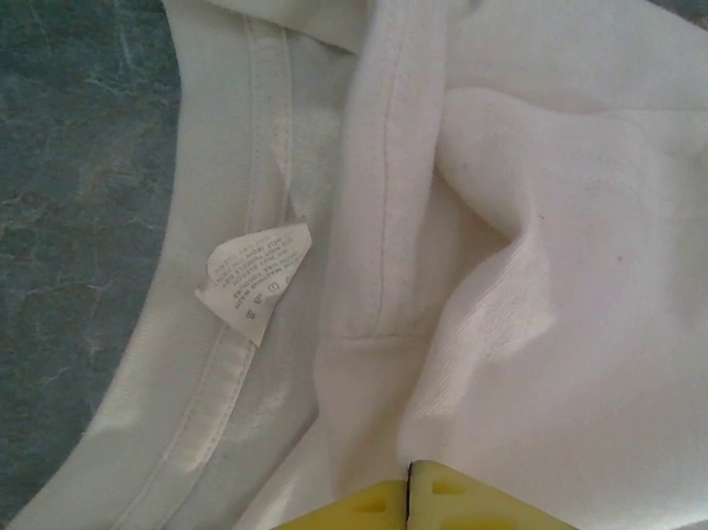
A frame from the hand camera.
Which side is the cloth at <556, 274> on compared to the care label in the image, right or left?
right

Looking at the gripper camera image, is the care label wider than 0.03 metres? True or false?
False

